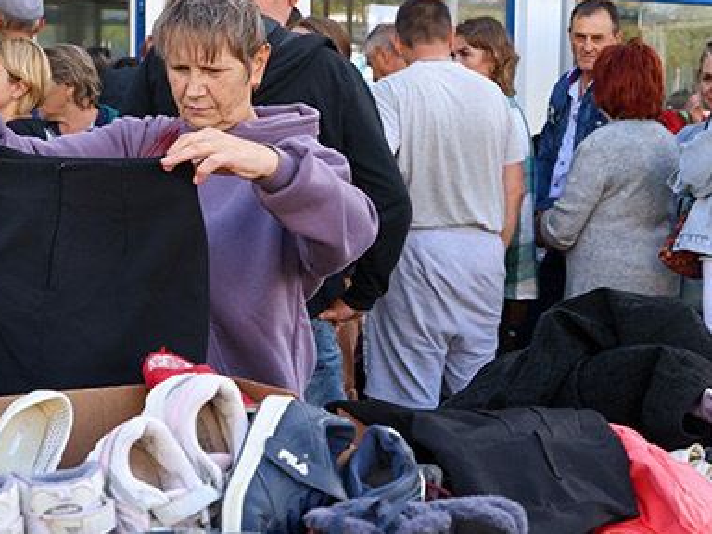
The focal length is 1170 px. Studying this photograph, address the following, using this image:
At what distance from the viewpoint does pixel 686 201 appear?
14.4 feet

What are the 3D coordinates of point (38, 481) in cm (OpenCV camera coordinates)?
(-37, 25, 133)

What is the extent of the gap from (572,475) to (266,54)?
104 centimetres

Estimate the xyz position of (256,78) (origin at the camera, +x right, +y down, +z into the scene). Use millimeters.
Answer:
(-198, -375, 2338)

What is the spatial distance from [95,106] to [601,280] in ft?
6.89

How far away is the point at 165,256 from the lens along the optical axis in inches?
81.4

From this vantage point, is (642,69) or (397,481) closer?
(397,481)

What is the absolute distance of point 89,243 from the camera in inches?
81.2

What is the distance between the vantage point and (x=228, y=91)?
226cm

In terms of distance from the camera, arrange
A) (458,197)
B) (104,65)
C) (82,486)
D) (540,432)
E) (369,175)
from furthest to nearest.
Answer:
(104,65) > (458,197) > (369,175) > (540,432) > (82,486)

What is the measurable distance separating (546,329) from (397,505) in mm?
1040

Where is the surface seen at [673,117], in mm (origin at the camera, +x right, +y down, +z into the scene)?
(1353, -637, 5148)

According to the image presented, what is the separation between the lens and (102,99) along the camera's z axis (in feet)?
18.2

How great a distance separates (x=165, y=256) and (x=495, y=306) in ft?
7.88

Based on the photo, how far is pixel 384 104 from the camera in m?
4.14

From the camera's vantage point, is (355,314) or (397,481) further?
(355,314)

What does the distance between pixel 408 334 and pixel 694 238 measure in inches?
40.4

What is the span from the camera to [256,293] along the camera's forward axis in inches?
89.9

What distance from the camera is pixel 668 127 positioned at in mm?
5129

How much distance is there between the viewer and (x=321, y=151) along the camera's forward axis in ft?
7.33

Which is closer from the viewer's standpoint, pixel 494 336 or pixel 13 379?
pixel 13 379

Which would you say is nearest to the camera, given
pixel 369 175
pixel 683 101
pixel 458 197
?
pixel 369 175

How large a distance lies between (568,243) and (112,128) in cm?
242
